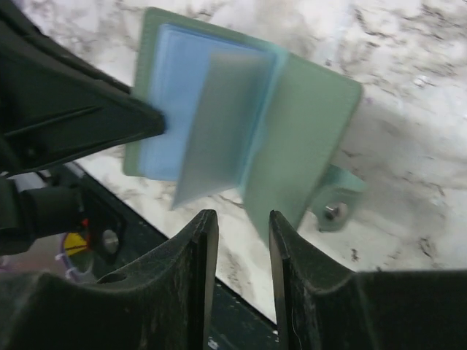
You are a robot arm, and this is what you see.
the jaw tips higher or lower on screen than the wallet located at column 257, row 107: lower
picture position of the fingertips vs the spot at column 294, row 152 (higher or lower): lower
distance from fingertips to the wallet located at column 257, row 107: 73 mm
